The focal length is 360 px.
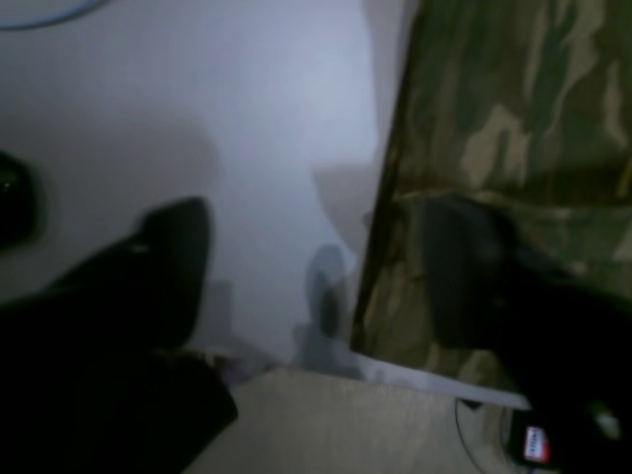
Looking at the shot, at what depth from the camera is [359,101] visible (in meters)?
0.210

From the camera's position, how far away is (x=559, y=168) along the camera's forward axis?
19.1 centimetres

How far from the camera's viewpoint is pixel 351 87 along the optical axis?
211 mm

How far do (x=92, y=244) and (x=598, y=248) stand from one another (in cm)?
32.2

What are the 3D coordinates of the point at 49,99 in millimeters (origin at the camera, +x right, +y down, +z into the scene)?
(-196, -101, 266)

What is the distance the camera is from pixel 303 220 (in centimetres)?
22.2

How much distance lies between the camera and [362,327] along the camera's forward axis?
0.213 m

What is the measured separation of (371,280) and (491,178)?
0.089 metres

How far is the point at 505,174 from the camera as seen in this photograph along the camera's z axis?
19.8 cm

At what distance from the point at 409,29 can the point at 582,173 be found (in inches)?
4.87

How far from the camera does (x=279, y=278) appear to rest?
228 millimetres

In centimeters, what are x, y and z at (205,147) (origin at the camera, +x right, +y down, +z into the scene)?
(-7.1, -5.8, 23.4)

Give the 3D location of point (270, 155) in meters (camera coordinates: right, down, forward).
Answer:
(-0.028, -0.051, 0.224)

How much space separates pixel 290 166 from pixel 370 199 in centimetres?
5.3

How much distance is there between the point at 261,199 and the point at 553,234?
0.557 ft

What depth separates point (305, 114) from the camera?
0.218 m

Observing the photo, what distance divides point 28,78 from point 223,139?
0.171 meters

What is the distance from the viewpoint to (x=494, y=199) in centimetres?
19.9
